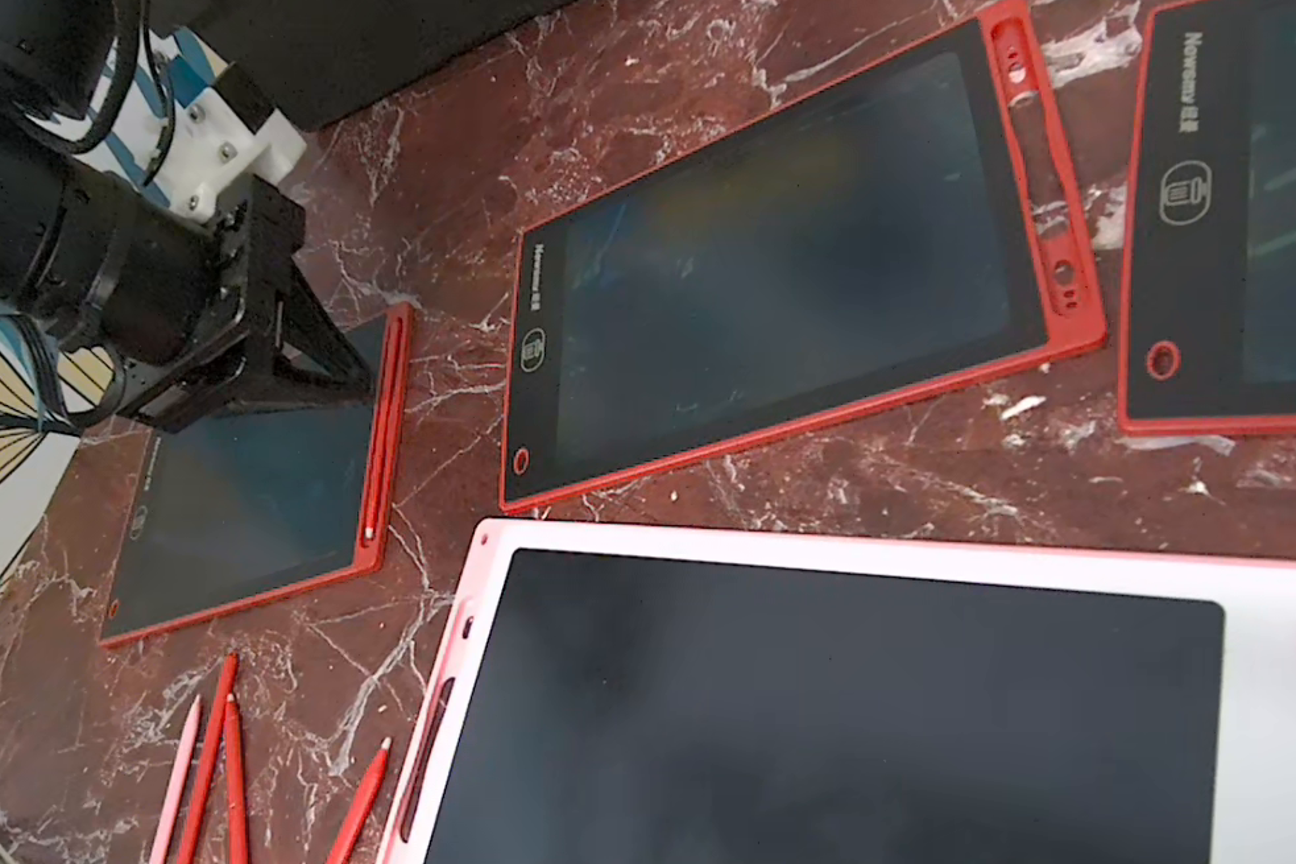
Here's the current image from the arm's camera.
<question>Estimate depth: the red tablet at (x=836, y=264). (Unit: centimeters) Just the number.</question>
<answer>32.4</answer>
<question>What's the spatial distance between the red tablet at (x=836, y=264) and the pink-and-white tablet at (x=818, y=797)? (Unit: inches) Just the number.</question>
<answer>7.0</answer>
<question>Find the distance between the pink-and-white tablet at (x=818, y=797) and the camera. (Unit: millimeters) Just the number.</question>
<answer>259</answer>
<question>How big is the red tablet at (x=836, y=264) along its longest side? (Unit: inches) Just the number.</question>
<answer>8.8</answer>
